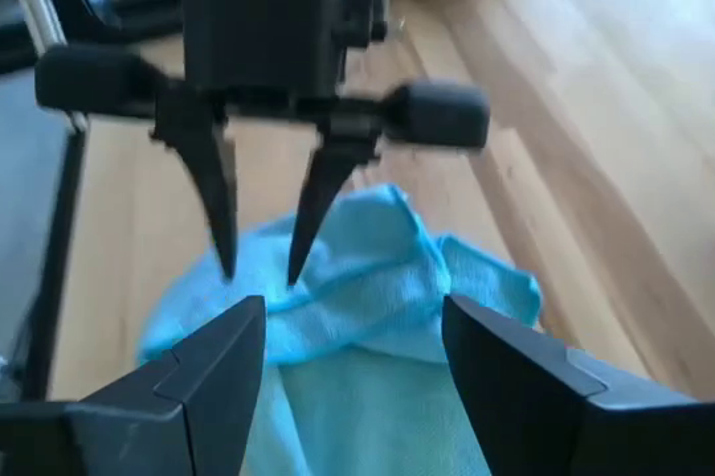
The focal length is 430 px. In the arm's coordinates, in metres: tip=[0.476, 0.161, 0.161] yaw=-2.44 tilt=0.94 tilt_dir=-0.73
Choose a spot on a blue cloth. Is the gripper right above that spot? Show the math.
Blue cloth: at (360, 415)
Where the gripper would land: (383, 421)
Error right in the picture ≈ -0.013 m
Error up in the picture ≈ 0.003 m
Picture right, in the arm's axes = (cos(yaw), sin(yaw)) = (cos(-2.44), sin(-2.44)) = (-0.764, -0.645)
Picture up, in the arm's axes = (-sin(yaw), cos(yaw)) = (0.645, -0.764)
Move = error right × picture right + error up × picture up = -0.013 × (-0.764, -0.645) + 0.003 × (0.645, -0.764) = (0.012, 0.006) m
Goal = tip + move = (0.476, 0.161) + (0.012, 0.006) = (0.488, 0.167) m
Length of the move = √(0.012² + 0.006²) = 0.013 m
Lined up (within 0.02 m)? 0.013 < 0.02, so yes
